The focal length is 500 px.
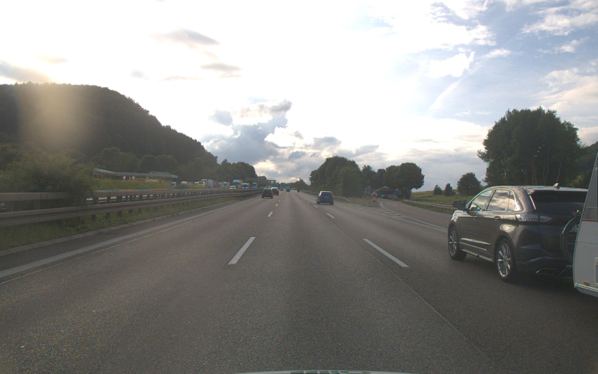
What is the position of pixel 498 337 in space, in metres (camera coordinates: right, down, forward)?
(2.09, 1.56, 5.39)

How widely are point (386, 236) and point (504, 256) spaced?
8.31 metres

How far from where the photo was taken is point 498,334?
17.8ft

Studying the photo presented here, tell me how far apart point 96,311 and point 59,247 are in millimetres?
6986

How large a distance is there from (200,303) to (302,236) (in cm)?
986

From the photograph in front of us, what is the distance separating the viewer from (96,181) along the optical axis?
15.6 meters

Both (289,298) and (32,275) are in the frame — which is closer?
(289,298)

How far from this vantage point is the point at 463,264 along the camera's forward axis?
10.7 metres

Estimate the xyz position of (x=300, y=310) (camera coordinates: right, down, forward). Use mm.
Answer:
(-42, 1530, 6387)

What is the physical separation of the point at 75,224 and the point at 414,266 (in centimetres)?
1088

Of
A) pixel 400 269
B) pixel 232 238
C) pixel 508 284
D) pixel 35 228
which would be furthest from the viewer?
pixel 232 238

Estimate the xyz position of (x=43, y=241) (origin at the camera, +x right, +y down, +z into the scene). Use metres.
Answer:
(-6.54, 1.38, 12.63)

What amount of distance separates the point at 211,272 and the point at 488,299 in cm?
475

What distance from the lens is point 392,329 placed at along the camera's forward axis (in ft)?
18.6

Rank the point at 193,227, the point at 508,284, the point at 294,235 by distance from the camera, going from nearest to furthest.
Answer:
the point at 508,284 < the point at 294,235 < the point at 193,227

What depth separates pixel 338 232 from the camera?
60.5 ft

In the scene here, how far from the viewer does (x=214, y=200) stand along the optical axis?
43.3 meters

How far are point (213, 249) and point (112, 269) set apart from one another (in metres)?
3.56

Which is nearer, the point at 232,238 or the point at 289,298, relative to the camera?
the point at 289,298

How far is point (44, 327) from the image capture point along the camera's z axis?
18.1 ft

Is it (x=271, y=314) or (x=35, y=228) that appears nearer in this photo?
(x=271, y=314)

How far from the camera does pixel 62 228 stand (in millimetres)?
14377

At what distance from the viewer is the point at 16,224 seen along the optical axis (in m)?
11.7
